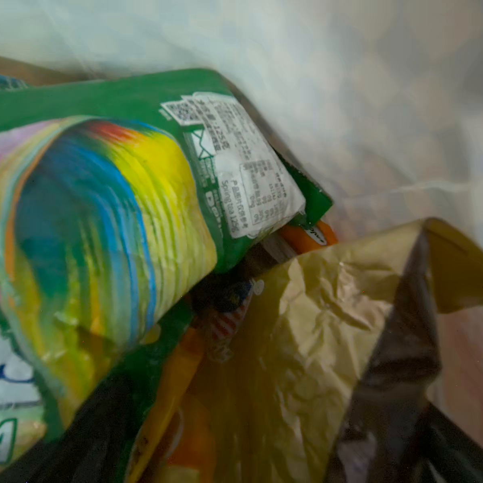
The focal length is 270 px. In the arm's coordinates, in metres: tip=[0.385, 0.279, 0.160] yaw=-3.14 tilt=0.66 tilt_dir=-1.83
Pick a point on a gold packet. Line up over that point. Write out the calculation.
Gold packet: at (314, 334)
Going straight down, the gripper lands at: (253, 386)
Error right in the picture: about 0.010 m
Error up in the picture: about 0.021 m
Picture right, in the arm's axes = (cos(yaw), sin(yaw)) = (cos(-3.14), sin(-3.14)) = (-1.000, -0.002)
Picture up, in the arm's axes = (-sin(yaw), cos(yaw)) = (0.002, -1.000)
Move = error right * picture right + error up * picture up = 0.010 * (-1.000, -0.002) + 0.021 * (0.002, -1.000) = (-0.010, -0.021) m
New position = tip + move = (0.385, 0.279) + (-0.010, -0.021) = (0.375, 0.258) m
Length of the move = sqrt((-0.010)^2 + (-0.021)^2) = 0.023 m
Already lined up (within 0.02 m)? 0.023 >= 0.02, so no
